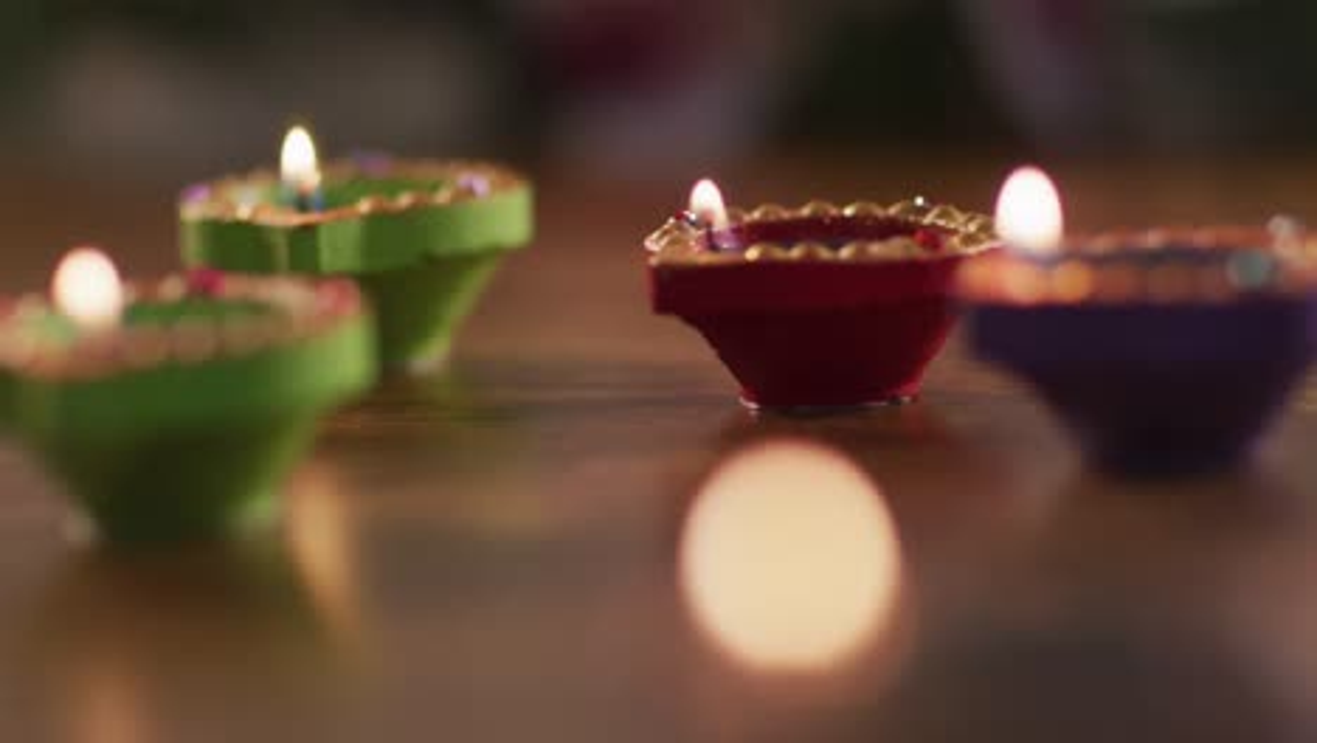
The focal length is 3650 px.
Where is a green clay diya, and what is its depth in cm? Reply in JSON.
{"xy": [370, 235], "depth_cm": 75.9}
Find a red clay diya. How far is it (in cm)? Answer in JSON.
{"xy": [817, 294], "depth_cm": 70.2}
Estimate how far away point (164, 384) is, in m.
0.62
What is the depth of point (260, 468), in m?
0.65
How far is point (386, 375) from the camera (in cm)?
80.4
